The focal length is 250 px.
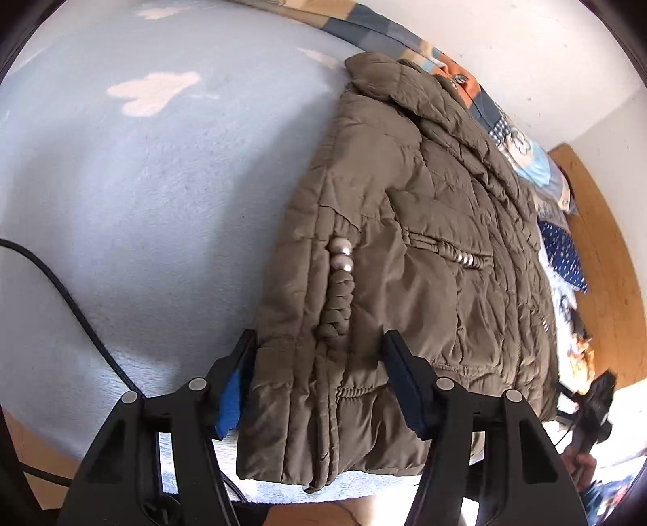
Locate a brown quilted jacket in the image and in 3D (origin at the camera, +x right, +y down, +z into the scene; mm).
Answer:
(425,251), at (71, -13, 159)

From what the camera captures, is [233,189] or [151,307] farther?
[233,189]

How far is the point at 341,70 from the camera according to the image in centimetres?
31.2

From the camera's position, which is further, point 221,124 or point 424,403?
point 221,124

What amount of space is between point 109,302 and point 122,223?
0.043 m

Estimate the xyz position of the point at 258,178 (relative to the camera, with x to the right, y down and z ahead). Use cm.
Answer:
(-4.1, -6.0, 15.3)

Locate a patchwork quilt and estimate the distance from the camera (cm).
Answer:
[465,81], 49.1 cm

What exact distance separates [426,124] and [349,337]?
28.4 centimetres

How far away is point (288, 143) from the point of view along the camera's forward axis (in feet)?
0.588

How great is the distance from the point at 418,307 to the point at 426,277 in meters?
0.022

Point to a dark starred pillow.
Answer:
[562,255]

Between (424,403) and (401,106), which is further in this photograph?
(401,106)

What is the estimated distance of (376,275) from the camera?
12.5 cm

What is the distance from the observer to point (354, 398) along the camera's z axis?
0.099 m

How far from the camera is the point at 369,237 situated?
0.138m

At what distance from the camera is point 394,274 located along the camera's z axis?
13.6 cm

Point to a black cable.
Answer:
(79, 315)

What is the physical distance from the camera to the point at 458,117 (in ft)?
0.807

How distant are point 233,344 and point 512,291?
0.267m

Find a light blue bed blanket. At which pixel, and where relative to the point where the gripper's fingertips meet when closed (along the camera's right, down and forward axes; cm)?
(142, 194), offset (-10.2, -7.7, -2.1)

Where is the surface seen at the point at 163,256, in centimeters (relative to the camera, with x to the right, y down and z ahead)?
(-7.9, -0.7, 10.7)

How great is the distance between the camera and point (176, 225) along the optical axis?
0.115 metres
